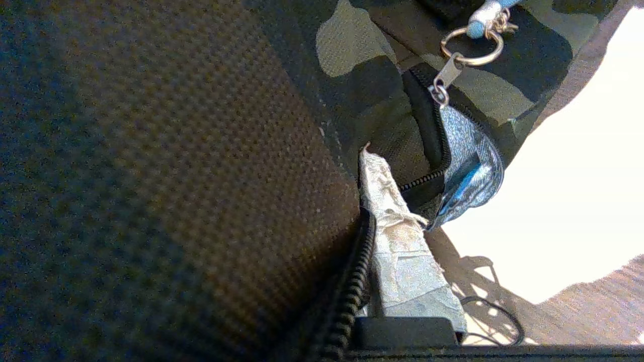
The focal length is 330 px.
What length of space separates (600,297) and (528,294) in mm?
103

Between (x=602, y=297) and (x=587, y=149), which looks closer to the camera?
(x=587, y=149)

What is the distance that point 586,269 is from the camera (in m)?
0.444

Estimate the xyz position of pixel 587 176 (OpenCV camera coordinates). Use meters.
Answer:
(0.293, -0.005, 0.355)

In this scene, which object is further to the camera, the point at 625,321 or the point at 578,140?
the point at 625,321

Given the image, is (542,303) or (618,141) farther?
(542,303)

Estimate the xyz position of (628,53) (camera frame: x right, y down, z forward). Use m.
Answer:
(0.254, -0.107, 0.267)

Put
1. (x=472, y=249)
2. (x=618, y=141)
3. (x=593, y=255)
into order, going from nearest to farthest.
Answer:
(x=618, y=141)
(x=593, y=255)
(x=472, y=249)

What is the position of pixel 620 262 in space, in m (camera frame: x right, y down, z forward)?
(0.377, 0.103, 0.406)

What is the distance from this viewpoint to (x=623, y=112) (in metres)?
0.296

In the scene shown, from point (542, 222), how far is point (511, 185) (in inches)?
2.80

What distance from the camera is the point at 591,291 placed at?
18.26 inches

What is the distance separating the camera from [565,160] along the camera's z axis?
0.357 metres

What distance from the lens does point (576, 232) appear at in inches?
16.25

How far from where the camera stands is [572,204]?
389 millimetres

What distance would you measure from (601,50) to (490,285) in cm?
44.6

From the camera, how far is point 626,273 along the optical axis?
16.23 inches

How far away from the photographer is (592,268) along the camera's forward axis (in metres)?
0.437

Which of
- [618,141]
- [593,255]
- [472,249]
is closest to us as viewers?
[618,141]

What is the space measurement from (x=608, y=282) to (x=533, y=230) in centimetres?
11.8

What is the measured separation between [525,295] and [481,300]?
0.286ft

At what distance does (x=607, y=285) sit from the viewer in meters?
0.441

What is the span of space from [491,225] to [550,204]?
0.102 meters
